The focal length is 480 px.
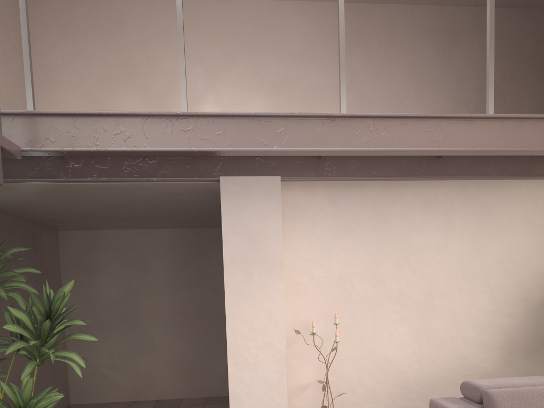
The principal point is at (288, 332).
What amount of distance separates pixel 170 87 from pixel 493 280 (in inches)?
147

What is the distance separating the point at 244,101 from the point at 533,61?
325 centimetres

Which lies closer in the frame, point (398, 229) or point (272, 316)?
point (272, 316)

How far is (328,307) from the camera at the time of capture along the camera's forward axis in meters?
3.48

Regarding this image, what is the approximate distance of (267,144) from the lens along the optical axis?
2644 millimetres

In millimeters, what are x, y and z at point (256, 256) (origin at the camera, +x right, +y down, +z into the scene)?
(-213, -505, 3209)

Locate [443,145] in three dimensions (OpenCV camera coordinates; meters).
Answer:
(0.89, -1.07, 2.75)

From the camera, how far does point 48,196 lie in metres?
3.59

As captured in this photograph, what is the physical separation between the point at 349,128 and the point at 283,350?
1448 mm

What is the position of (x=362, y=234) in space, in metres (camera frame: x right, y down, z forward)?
(0.53, -0.71, 3.46)

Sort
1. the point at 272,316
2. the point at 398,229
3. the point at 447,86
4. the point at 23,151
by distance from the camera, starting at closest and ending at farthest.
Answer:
1. the point at 23,151
2. the point at 272,316
3. the point at 398,229
4. the point at 447,86

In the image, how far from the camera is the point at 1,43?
430 centimetres

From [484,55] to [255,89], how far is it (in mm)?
2549

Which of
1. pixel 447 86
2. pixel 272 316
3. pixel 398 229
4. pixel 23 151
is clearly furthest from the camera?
pixel 447 86

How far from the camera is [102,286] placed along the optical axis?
18.4 ft

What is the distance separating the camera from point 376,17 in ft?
16.8

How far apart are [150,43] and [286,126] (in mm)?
3191

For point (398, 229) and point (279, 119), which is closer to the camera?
point (279, 119)

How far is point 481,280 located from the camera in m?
3.59

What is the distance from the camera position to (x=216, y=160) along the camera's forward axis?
3.29 metres

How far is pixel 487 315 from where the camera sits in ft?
11.9

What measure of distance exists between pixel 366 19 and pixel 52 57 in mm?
3243

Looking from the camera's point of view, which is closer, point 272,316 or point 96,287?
point 272,316
